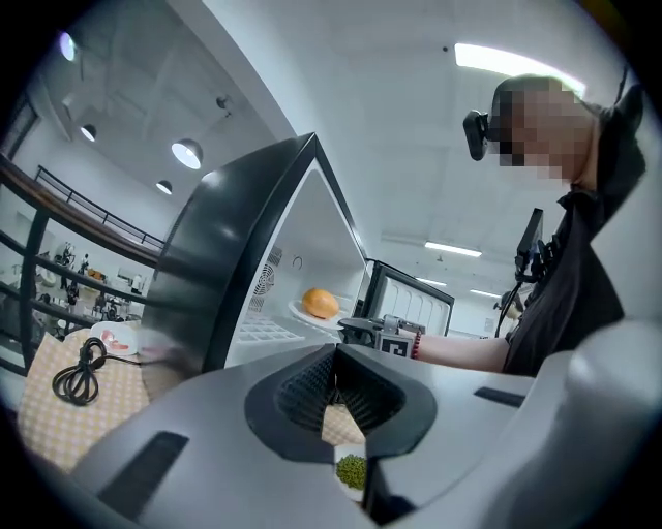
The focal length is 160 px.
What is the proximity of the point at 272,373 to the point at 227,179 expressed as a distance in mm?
273

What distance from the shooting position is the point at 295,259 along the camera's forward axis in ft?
1.654

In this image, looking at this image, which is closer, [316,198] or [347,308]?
[316,198]

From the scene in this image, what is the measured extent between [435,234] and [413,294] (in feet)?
13.394

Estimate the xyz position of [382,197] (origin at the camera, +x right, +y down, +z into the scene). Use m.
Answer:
(1.126, -1.538, 3.279)

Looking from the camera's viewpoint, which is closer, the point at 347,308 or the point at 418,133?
the point at 347,308

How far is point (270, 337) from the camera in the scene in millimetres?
242

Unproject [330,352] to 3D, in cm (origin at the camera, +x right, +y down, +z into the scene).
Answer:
(-0.1, 5.8, 9.7)

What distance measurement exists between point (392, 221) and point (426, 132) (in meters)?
2.320

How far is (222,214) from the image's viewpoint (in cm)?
16.0

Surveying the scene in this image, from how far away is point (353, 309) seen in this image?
46.1cm

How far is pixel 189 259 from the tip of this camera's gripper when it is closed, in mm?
205

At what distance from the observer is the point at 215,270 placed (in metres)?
0.128

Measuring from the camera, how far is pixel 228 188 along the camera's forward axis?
184mm

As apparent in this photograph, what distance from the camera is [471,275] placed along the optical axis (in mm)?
4394

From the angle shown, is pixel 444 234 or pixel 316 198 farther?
pixel 444 234

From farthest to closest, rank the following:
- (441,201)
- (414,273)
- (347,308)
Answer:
(414,273) → (441,201) → (347,308)

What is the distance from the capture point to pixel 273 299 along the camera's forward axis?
1.453ft

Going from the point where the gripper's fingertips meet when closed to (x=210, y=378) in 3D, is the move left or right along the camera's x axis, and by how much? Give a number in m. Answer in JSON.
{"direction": "left", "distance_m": 0.064}

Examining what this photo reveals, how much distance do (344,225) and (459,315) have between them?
22.222 feet

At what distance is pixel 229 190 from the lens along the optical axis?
0.589 ft

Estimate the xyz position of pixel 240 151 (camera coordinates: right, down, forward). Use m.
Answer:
(-1.618, -2.024, 2.156)

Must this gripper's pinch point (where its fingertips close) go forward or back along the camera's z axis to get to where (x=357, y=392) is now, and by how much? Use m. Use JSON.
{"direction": "back", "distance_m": 0.031}

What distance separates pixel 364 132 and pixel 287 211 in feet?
9.533

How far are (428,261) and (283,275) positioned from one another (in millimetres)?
5453

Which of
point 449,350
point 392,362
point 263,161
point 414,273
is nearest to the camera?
point 392,362

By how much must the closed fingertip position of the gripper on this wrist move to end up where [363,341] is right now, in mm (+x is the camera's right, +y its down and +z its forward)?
(60, 111, 206)
